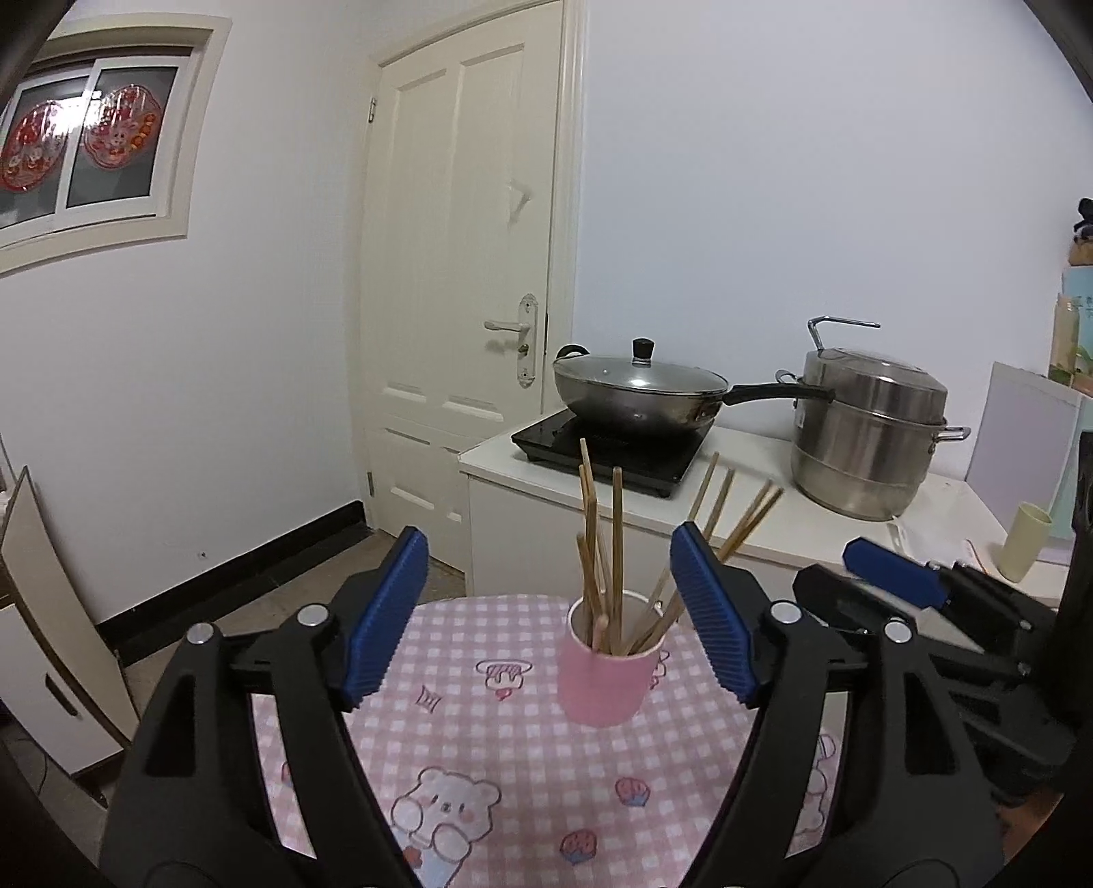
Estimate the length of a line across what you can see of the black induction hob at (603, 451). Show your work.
True size: about 28.2 cm
Opposite edges: (511, 438), (690, 465)
Size in pixels = sqrt((690 - 511)^2 + (465 - 438)^2) = 181 px
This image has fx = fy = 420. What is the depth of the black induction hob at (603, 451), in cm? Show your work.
Depth = focal length * true size / size in pixels = 420 * 28.2 / 181 = 65.4 cm
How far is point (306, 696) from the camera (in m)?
0.054
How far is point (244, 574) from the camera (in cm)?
123.8
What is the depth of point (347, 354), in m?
1.552
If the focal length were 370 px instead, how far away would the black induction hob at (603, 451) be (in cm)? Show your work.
Depth = focal length * true size / size in pixels = 370 * 28.2 / 181 = 57.6 cm
